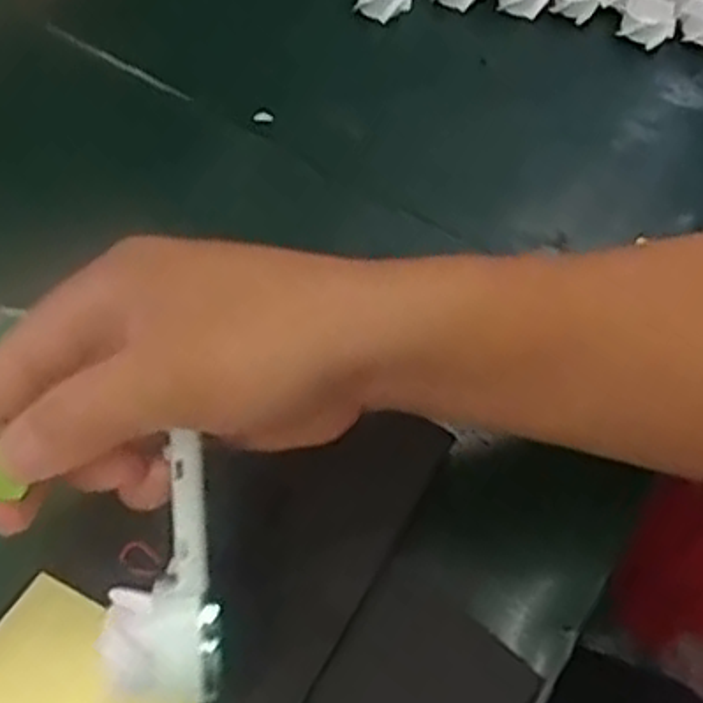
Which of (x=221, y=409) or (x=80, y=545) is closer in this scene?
(x=221, y=409)

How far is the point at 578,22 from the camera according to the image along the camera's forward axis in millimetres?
574

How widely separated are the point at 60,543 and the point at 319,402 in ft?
0.410

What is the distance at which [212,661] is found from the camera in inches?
13.01

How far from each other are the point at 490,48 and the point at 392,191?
13.0cm

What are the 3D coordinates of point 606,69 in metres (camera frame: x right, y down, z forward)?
(0.140, -0.155, 0.562)

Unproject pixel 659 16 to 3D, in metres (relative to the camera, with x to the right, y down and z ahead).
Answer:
(0.169, -0.184, 0.560)

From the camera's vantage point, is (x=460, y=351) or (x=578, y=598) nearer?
(x=460, y=351)

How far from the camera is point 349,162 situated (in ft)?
1.670

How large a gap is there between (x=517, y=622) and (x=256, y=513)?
4.17 inches

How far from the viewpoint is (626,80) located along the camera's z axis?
0.559 metres

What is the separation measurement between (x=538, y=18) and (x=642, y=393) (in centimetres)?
30.1

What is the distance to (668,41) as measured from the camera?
56.5 centimetres

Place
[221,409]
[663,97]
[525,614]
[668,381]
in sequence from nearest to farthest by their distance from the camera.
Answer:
[221,409] < [668,381] < [525,614] < [663,97]

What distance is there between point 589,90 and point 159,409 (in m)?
0.348

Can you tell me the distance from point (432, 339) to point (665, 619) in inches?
33.05

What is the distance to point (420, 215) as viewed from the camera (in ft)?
1.615

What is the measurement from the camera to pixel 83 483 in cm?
32.8

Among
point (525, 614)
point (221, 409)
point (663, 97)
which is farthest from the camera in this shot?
point (663, 97)

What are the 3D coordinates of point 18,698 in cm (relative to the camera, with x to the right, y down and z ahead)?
(-11.5, 12.0, 37.0)

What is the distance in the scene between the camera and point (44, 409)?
0.301m

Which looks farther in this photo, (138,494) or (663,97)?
(663,97)

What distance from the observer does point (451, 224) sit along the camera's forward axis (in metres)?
0.489
